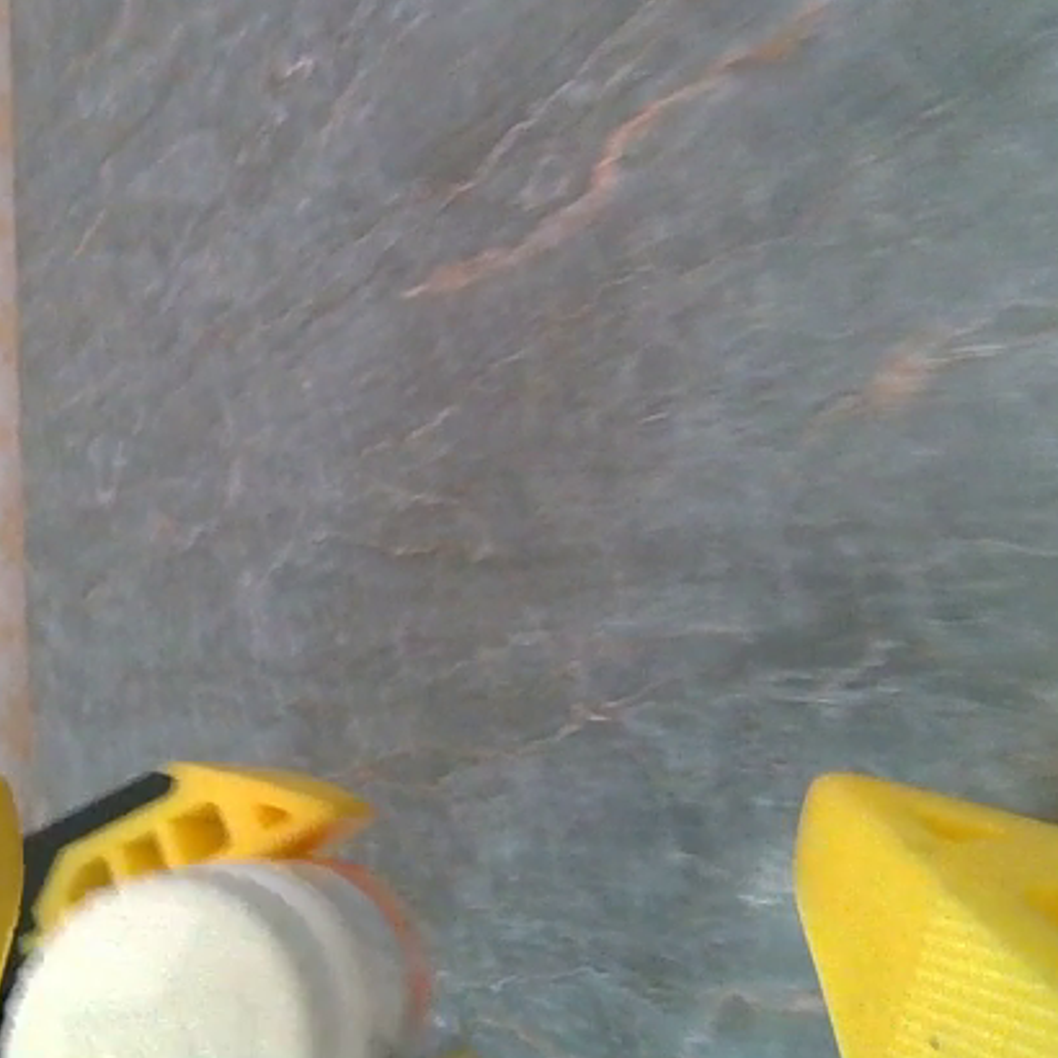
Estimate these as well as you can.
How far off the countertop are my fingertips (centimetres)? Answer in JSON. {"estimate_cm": 21.3}
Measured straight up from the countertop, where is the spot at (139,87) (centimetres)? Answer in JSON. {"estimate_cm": 0.0}
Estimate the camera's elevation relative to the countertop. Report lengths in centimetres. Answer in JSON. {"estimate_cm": 27.6}
